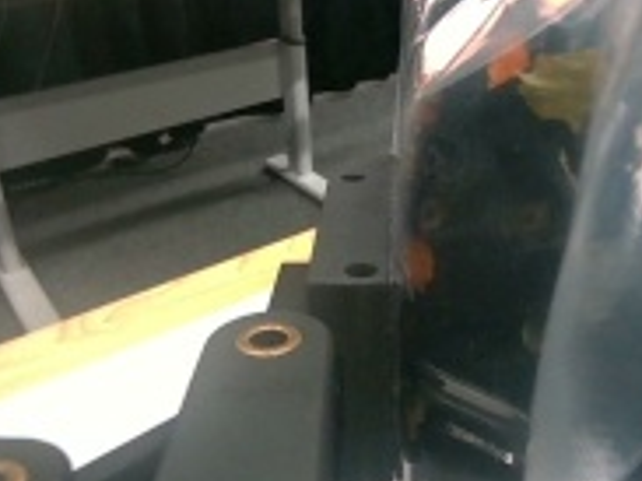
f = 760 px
Input: How far from the camera would you say point (5, 78) is? Use metres.
Output: Maybe 1.94 m.
Input: Tell me the distance from the viewpoint to point (149, 345). Use metres.
Output: About 0.44 m.
Input: Estimate how far from the lens point (254, 33) is. Use metres.
Output: Roughly 2.30 m from the viewpoint.
Input: Give the depth of point (43, 377) relative to the camera. Use metres.
Output: Looks like 0.42 m.
Input: camera-to-point (275, 219) minus camera-to-point (8, 370)? Use metres.
Output: Point (275, 219) sits 1.54 m further back.
